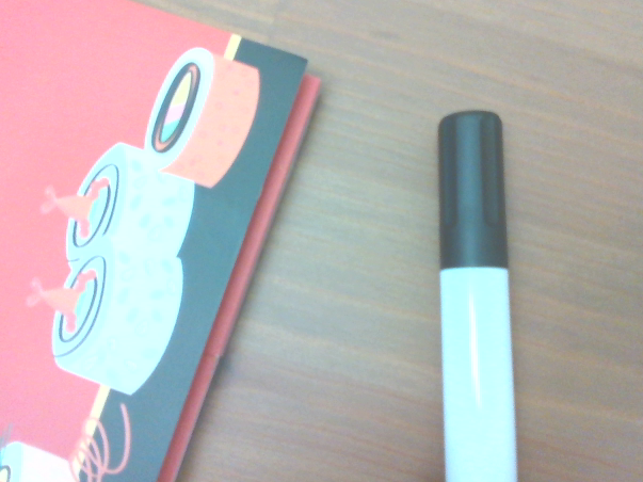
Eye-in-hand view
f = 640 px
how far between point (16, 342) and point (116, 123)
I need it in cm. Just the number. 5.2
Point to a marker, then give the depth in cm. (476, 302), 13.1 cm
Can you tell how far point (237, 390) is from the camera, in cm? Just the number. 14.9
